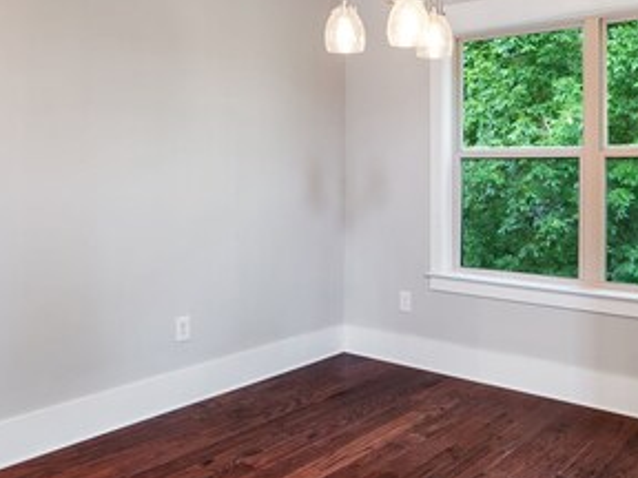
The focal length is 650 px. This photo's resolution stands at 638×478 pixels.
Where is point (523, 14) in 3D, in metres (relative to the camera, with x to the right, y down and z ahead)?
(1.14, -1.25, 3.36)

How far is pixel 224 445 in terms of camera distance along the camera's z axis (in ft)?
10.3

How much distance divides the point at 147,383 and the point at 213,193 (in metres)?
1.02

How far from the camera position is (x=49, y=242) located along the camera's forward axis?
10.1 ft

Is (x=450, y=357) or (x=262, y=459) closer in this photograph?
(x=262, y=459)

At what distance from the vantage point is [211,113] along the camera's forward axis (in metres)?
3.61

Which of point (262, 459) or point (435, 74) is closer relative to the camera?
point (262, 459)

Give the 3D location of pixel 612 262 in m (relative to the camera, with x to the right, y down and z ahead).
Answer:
(1.57, 0.13, 3.28)

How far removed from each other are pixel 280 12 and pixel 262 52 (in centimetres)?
29

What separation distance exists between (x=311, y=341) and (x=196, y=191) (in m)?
1.29

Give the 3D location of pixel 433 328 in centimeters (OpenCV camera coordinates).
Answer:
(72, 54, 398)

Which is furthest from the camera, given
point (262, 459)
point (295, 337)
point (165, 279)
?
point (295, 337)

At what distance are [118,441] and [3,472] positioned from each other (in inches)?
18.0

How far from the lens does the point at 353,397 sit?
144 inches

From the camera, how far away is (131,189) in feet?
10.9

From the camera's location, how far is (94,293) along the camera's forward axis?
10.7ft

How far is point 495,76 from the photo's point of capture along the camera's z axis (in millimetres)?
3708

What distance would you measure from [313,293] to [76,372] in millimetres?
1499

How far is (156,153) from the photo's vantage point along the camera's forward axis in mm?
3407

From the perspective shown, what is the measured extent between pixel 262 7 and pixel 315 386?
2.22 metres

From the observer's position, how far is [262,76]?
383cm

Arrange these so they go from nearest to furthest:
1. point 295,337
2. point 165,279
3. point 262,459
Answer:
point 262,459 < point 165,279 < point 295,337

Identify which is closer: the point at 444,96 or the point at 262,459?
the point at 262,459
